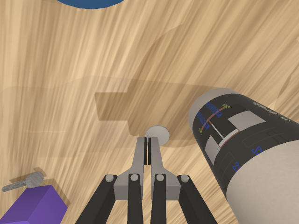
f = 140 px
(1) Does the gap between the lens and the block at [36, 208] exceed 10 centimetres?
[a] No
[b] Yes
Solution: b
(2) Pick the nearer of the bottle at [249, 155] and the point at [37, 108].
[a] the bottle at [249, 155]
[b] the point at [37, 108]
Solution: a
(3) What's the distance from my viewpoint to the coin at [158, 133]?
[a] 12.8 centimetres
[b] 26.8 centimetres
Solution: a
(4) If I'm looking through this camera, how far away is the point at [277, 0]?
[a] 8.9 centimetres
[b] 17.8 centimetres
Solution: a
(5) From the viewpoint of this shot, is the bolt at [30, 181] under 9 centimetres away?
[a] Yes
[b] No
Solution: b
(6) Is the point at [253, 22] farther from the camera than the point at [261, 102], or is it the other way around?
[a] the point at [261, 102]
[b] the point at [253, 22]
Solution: a
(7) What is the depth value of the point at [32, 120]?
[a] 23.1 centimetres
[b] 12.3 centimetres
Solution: b
